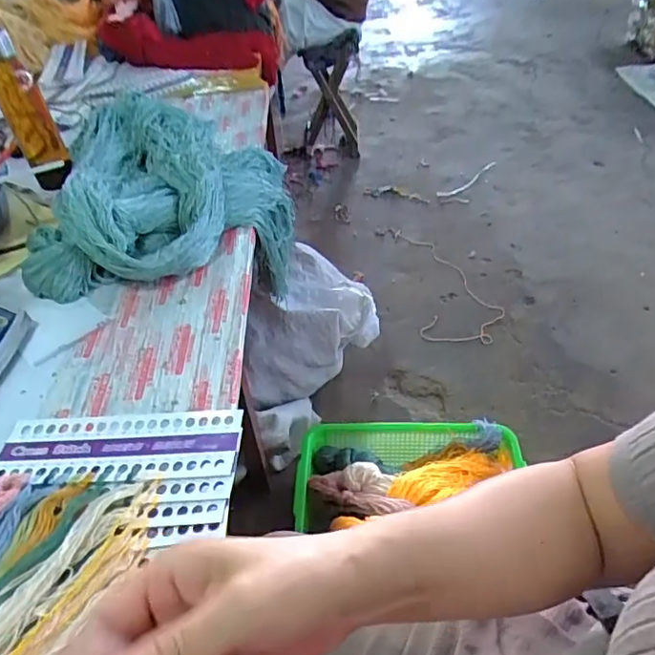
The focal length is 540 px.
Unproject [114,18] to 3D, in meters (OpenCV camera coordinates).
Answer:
(-0.502, -0.723, 1.367)

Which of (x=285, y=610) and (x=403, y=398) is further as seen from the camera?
(x=403, y=398)

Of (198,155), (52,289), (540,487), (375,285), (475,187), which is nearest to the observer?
(540,487)

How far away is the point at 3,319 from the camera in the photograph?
0.659m

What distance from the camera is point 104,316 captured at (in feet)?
2.267

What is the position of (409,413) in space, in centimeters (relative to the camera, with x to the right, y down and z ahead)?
(20.2, 21.5, 132.7)

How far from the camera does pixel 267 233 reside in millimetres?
854

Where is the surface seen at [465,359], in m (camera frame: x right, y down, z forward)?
(0.376, 0.090, 1.471)

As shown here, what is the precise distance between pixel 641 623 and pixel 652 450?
0.096 m

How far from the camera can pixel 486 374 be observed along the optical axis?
4.677 ft

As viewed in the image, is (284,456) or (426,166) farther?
(426,166)

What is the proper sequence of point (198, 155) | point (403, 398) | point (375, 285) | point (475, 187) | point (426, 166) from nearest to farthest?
point (198, 155) → point (403, 398) → point (375, 285) → point (475, 187) → point (426, 166)

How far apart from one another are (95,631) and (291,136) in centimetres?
234.2

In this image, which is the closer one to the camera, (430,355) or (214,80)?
(214,80)

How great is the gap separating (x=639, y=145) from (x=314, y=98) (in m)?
1.454

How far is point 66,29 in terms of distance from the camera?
4.802ft

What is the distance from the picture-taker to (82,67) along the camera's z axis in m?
1.323

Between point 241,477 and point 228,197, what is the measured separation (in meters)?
0.593

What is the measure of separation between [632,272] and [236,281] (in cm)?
144.5

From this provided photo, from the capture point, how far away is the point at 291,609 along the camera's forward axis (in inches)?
8.70

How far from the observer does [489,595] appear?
0.307 m

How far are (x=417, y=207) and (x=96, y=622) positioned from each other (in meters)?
1.978

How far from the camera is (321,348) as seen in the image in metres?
1.193
